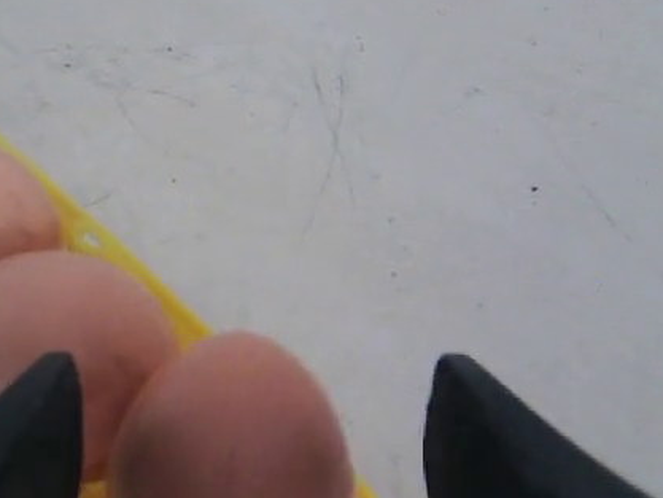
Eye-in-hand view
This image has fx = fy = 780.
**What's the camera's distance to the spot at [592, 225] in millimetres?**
Around 231 mm.

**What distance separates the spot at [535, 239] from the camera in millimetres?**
About 229 mm.

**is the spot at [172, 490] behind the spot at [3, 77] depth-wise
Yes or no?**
no

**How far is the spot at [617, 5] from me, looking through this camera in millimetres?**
The depth is 292 mm.

